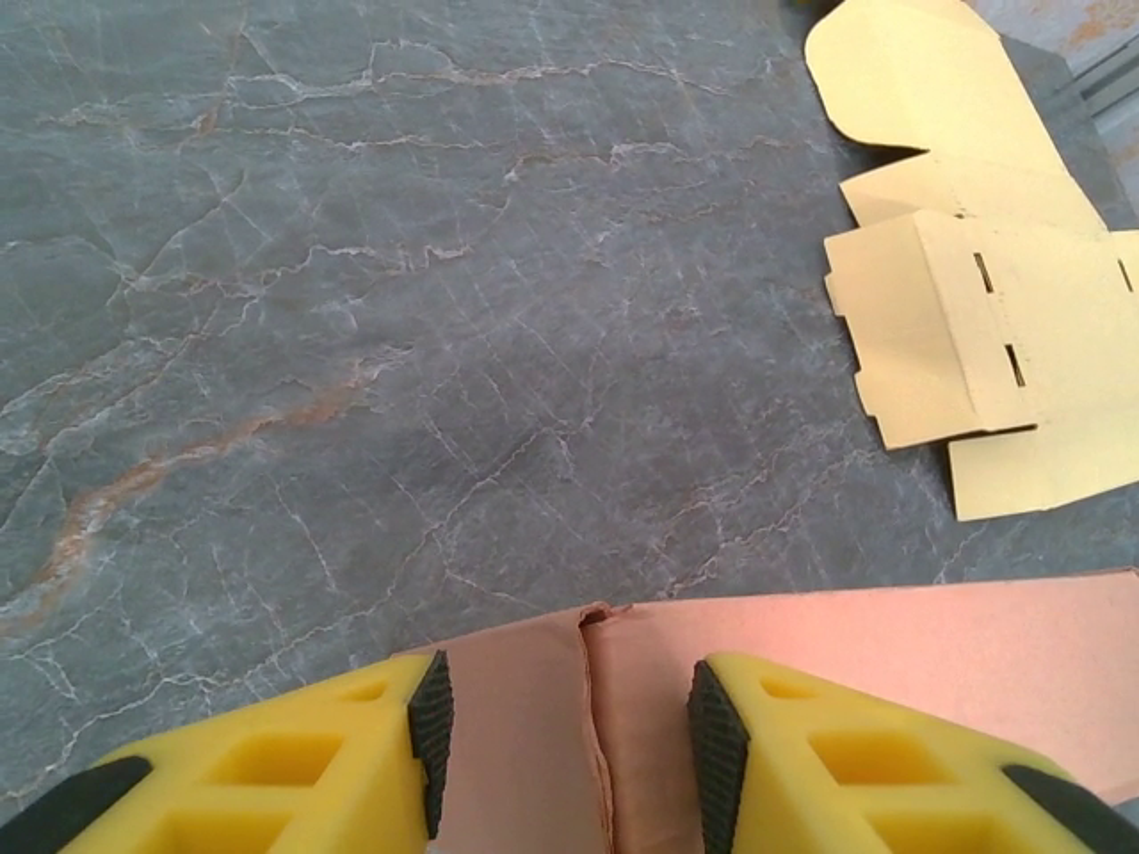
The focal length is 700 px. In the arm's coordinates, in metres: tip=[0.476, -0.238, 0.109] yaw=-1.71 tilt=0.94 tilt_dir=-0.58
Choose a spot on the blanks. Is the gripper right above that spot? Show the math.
Blanks: pixel (963, 321)
Where the gripper would land: (569, 687)
Gap right in the picture ≈ 0.227 m
Gap up in the picture ≈ 0.146 m
Picture right, in the arm's axes = (cos(yaw), sin(yaw)) = (cos(-1.71), sin(-1.71)) = (-0.139, -0.990)
Picture up, in the arm's axes = (-sin(yaw), cos(yaw)) = (0.990, -0.139)
Move = gap right · picture right + gap up · picture up = 0.227 · (-0.139, -0.990) + 0.146 · (0.990, -0.139) = (0.113, -0.245) m
New position = tip + move = (0.476, -0.238) + (0.113, -0.245) = (0.589, -0.483) m
Length of the move = √(0.113² + (-0.245)²) = 0.270 m
Lined up (within 0.02 m)? 0.270 ≥ 0.02, so no
